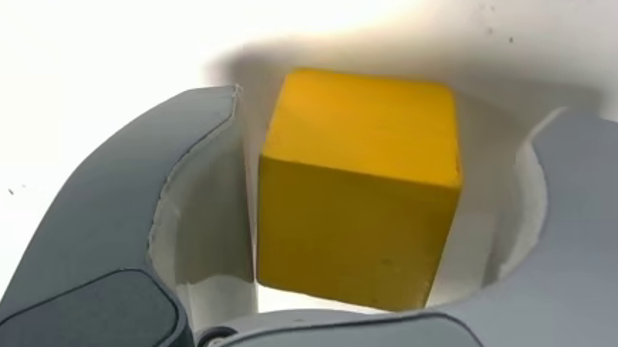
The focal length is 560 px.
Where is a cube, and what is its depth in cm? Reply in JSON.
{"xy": [360, 187], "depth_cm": 11.0}
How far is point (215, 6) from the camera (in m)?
0.14
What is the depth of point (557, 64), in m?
0.12
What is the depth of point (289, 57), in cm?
14.2
